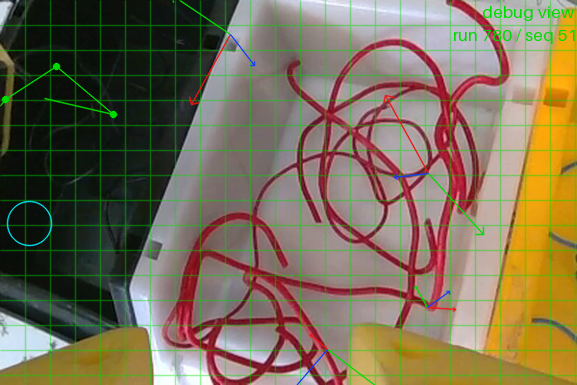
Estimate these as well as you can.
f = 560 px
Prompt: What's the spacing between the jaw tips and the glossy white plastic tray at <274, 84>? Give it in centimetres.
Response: approx. 18.6 centimetres

